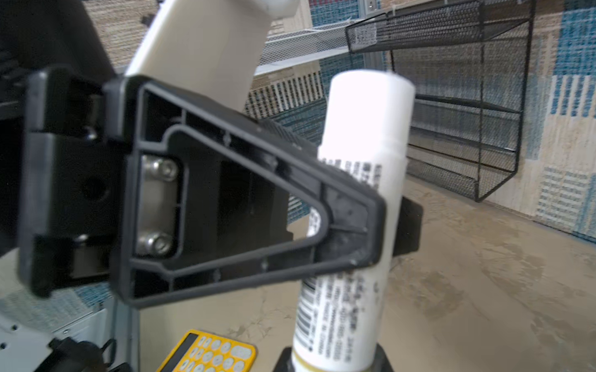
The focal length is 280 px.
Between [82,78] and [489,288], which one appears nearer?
[82,78]

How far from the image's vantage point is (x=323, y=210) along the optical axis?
0.220 ft

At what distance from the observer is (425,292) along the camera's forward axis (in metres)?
0.43

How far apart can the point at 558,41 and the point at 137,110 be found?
1.944 ft

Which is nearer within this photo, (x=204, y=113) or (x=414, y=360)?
(x=204, y=113)

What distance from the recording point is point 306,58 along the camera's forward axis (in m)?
0.67

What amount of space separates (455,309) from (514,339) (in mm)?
79

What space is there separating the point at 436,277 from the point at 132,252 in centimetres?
48.0

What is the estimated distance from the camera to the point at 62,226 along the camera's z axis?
0.284ft

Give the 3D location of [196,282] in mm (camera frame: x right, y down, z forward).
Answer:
(-30, 27, 85)

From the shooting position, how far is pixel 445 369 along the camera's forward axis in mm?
324

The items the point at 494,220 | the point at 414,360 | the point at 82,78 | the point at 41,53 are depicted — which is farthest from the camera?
the point at 494,220

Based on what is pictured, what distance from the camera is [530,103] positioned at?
0.47 meters

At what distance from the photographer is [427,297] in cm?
42.2

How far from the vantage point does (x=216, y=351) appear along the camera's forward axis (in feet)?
1.44

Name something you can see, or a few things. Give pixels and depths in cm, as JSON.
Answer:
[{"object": "yellow calculator", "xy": [204, 367], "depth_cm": 41.9}, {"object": "white glue stick", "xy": [339, 322], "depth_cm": 7.0}]

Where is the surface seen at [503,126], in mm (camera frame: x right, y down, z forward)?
(402, -109, 510)

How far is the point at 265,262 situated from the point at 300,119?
2.261ft
